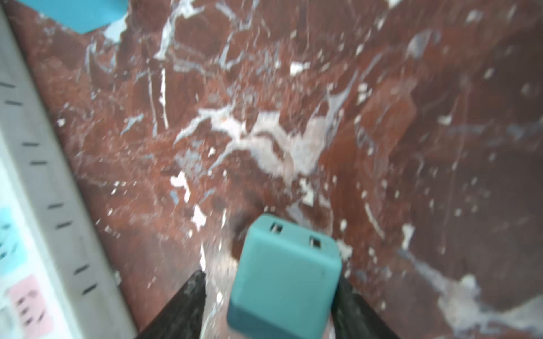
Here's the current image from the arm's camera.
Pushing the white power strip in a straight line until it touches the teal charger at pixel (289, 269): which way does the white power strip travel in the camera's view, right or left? right
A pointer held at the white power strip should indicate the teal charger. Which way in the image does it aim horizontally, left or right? right
